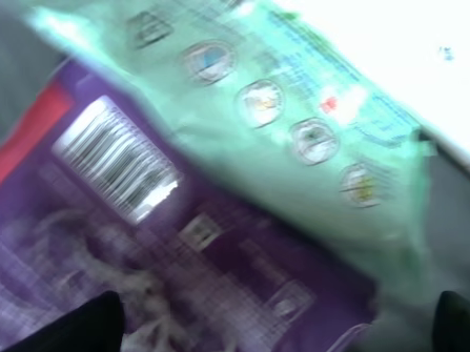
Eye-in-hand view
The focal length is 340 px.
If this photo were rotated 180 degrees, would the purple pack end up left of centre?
no
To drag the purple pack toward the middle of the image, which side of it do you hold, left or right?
right
